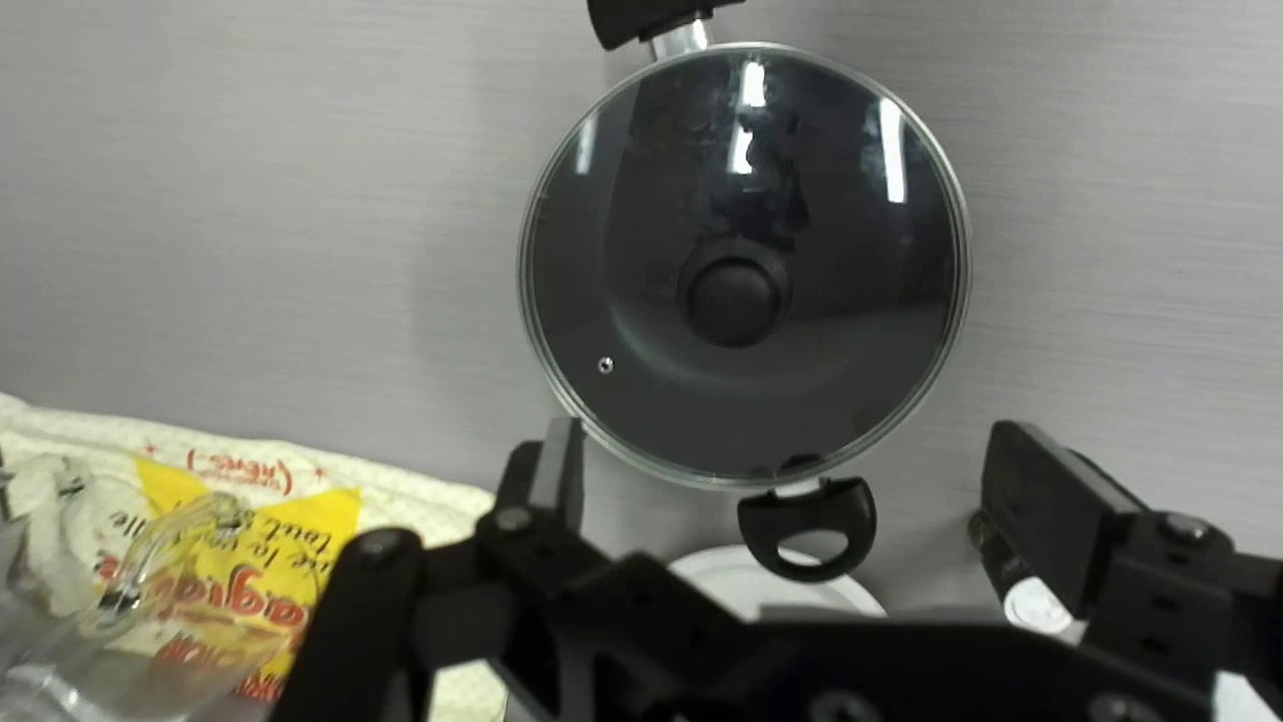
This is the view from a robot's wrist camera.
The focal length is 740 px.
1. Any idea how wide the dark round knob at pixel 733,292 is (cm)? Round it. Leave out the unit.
5
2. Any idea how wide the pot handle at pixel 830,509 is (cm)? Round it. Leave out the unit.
6
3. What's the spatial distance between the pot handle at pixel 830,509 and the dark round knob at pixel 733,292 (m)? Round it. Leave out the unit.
0.15
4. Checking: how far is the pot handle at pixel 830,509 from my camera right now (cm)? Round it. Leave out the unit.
44
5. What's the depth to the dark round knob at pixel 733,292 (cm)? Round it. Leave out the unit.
37
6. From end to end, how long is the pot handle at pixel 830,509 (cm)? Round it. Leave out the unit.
8
